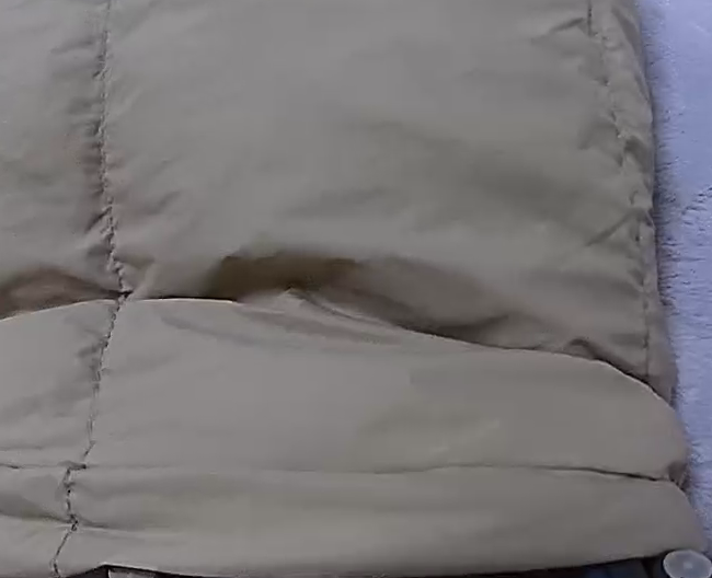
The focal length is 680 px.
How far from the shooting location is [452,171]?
105 millimetres

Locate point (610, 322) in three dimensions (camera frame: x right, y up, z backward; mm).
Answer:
(38, -5, -97)

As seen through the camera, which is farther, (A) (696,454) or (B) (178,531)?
(A) (696,454)

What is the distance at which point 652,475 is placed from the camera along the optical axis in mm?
84

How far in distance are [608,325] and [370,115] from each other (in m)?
0.051

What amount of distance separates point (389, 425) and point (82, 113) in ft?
0.270

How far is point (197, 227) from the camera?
108 millimetres

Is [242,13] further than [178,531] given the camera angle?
Yes

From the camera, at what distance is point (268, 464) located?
3.50 inches

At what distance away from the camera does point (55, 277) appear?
0.113 m

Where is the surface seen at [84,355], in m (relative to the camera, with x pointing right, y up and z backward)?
(-0.045, -0.011, -0.105)

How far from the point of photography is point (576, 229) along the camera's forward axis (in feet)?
0.334

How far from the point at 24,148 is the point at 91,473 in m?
0.066

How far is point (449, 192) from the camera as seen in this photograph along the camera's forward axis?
0.104 metres

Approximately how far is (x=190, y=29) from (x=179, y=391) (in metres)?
0.068

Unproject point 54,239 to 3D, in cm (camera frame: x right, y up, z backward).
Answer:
(-5.5, 0.9, -11.4)

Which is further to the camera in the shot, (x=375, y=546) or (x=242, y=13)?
(x=242, y=13)

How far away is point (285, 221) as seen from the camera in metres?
0.106

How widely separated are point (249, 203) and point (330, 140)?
0.017 m

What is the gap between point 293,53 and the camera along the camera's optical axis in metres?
0.114

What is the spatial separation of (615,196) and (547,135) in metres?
0.015
